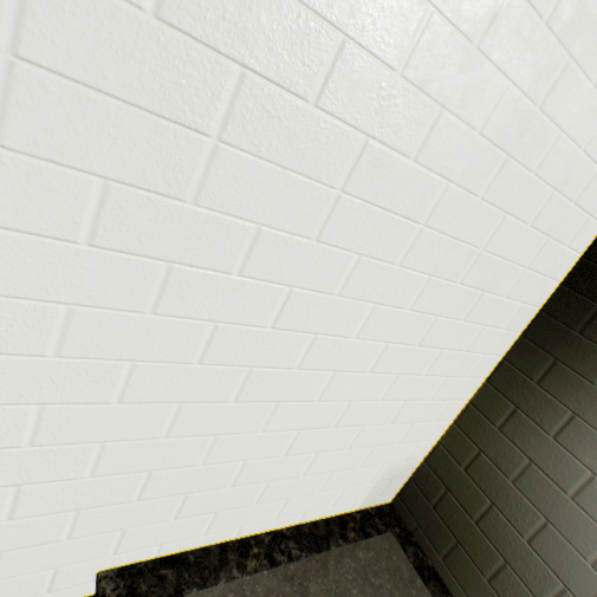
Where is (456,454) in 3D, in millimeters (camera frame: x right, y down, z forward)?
(934, 916, 2389)

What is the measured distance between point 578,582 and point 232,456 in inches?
66.5

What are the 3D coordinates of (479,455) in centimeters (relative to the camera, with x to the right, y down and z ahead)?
(102, 88, 229)

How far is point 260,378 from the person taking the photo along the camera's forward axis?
4.57ft

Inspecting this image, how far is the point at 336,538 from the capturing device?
226 centimetres

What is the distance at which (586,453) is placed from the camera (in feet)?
6.27

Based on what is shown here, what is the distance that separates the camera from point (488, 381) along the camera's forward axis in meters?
2.29

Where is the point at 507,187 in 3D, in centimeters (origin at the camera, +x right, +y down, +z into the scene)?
(78, -42, 143)

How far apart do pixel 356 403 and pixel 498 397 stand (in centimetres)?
97

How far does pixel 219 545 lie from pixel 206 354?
1.24 metres

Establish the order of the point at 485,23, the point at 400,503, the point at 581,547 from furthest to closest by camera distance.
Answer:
the point at 400,503 → the point at 581,547 → the point at 485,23

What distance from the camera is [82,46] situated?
0.64 meters

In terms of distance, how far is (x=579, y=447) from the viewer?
193cm

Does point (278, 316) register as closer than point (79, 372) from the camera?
No

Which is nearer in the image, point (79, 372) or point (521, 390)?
point (79, 372)

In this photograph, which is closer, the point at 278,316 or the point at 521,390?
the point at 278,316

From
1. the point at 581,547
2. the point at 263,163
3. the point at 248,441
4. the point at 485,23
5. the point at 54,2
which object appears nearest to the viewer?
the point at 54,2

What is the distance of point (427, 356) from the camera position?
6.09ft

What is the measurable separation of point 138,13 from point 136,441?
1213 millimetres

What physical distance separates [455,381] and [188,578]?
1.60 meters

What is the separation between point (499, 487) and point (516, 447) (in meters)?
0.24

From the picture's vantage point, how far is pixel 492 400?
226 cm

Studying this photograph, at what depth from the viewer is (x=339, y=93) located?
92 centimetres
